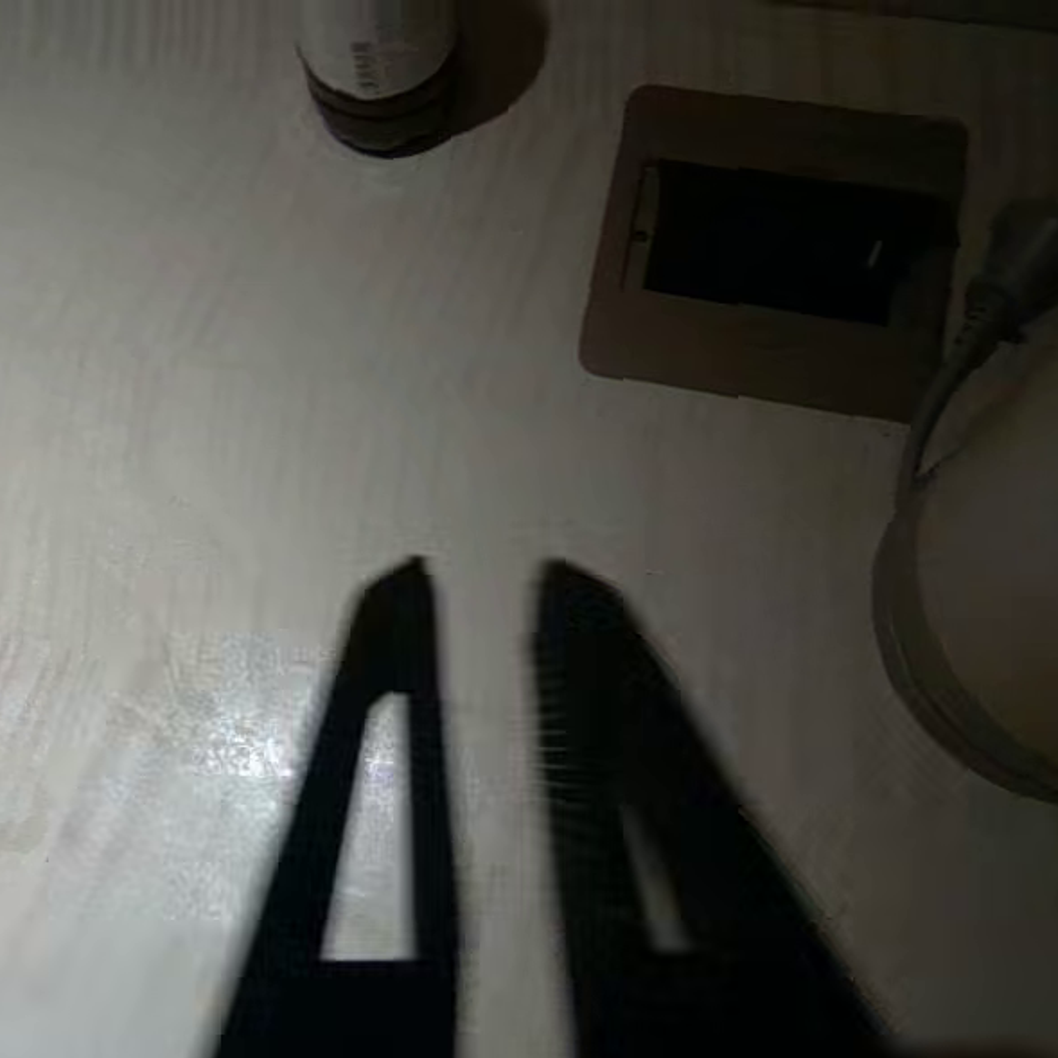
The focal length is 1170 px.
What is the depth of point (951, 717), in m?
0.40
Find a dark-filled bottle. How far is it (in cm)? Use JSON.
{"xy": [372, 101], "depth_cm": 45.7}
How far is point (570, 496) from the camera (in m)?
0.45
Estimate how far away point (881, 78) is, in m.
0.47
